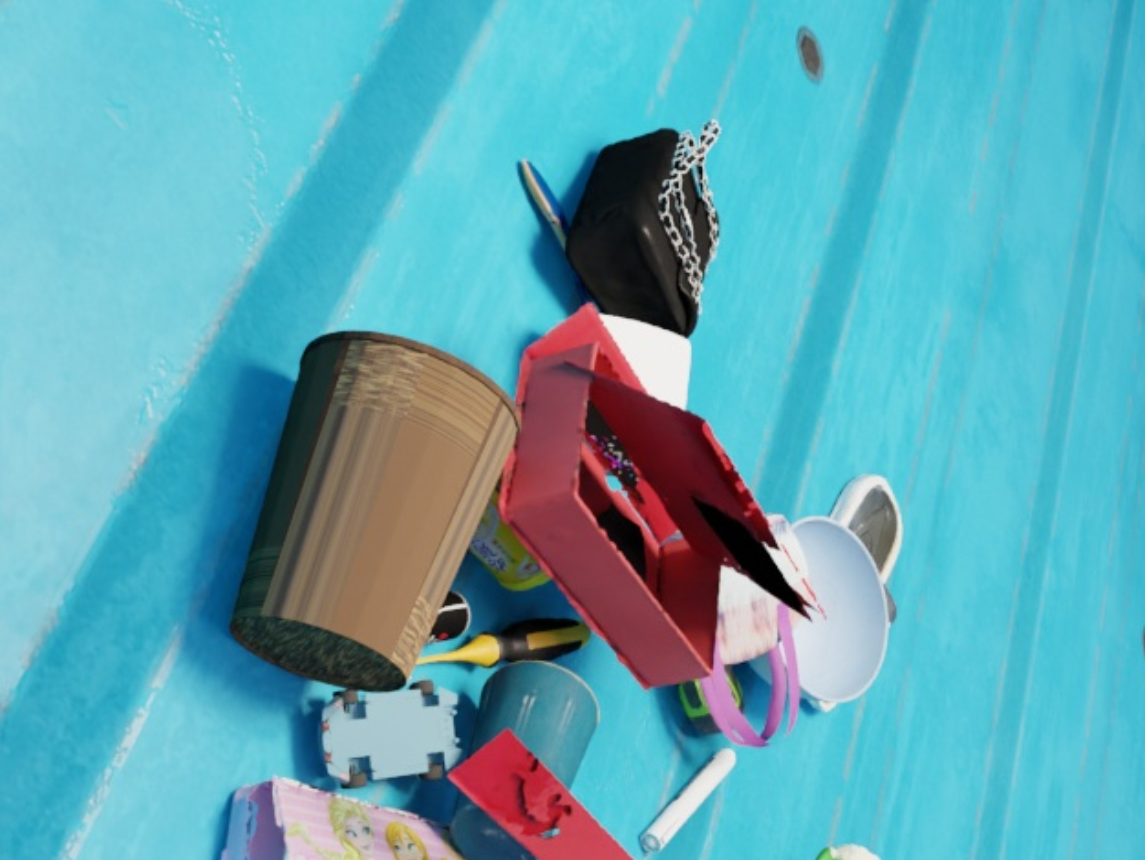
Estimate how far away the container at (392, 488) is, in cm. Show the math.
Opposite edges: (419, 342), (324, 684)
True size across the view ≈ 19.9 cm
Size in the image = √((419 − 324)² + (684 − 342)²) = 355 px
Focal length ≈ 1680 px
Distance = focal length × true size / size in the image = 1680 × 19.9 / 355 = 94.2 cm
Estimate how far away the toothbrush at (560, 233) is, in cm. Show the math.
Opposite edges: (520, 159), (592, 297)
True size across the view ≈ 11.4 cm
Size in the image = √((592 − 520)² + (297 − 159)²) = 156 px
Distance = focal length × true size / size in the image = 1680 × 11.4 / 156 = 122.8 cm
